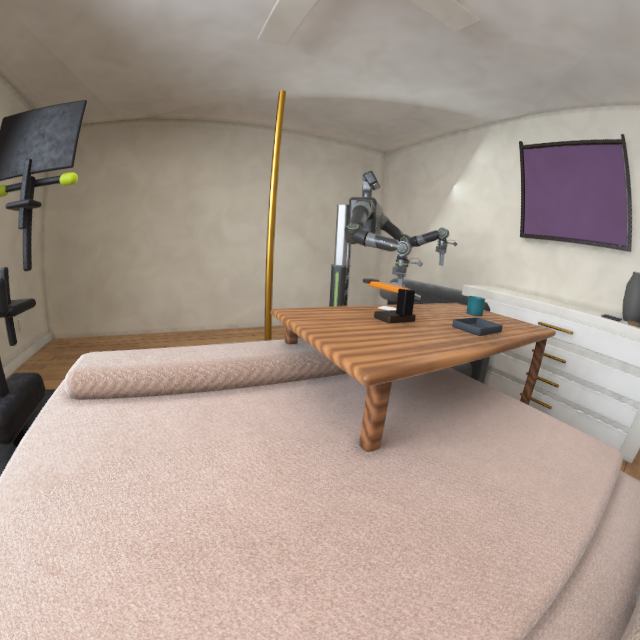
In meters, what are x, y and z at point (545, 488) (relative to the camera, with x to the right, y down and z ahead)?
(0.556, 0.415, 0.471)

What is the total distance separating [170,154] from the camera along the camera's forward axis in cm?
274.8

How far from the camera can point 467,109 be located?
84.00 inches

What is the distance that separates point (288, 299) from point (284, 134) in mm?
2270

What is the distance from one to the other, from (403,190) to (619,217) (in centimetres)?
290.3

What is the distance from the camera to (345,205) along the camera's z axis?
189.8cm

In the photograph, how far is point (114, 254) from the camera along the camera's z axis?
9.050 ft

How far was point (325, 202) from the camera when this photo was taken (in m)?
3.770

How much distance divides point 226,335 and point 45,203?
2.957 metres

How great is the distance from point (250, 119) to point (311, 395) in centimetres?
345.5

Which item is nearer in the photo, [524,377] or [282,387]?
[282,387]

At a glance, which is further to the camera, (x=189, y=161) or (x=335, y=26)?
(x=189, y=161)

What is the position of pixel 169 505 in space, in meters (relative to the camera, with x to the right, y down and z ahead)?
(-0.302, 0.372, 0.441)

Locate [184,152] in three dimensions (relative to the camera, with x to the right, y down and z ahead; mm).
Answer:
(-1636, -2022, 2816)

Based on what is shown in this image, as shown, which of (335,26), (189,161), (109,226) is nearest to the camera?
(335,26)

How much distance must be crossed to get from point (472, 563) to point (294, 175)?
397.9cm

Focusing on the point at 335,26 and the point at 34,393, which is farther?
the point at 335,26

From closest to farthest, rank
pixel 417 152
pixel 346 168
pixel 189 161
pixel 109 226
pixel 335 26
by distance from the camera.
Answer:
pixel 335 26 < pixel 109 226 < pixel 189 161 < pixel 417 152 < pixel 346 168

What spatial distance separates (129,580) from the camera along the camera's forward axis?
0.252 metres

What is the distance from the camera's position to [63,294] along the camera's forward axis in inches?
99.90

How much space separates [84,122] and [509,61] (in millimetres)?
4385

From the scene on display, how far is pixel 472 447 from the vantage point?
678 mm

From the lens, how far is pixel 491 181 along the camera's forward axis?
2452mm
